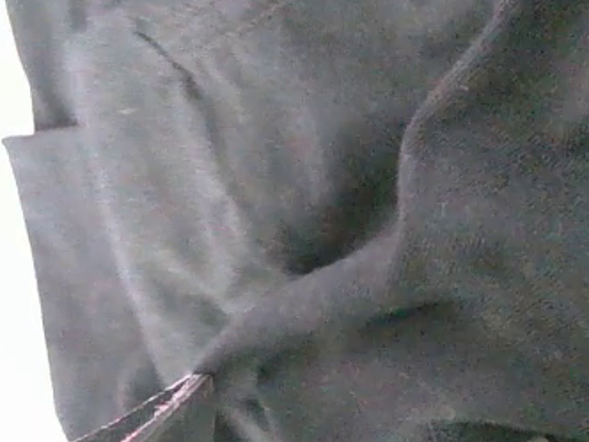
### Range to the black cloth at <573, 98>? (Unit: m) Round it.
I'd say 0.10 m.

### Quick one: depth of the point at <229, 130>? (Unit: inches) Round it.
Looks like 6 in.

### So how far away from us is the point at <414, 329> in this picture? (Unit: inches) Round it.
Approximately 5 in.

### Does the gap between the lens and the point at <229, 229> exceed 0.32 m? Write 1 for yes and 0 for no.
0

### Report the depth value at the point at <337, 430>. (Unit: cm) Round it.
13 cm or so.

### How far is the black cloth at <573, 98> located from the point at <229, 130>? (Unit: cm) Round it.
Around 9 cm.

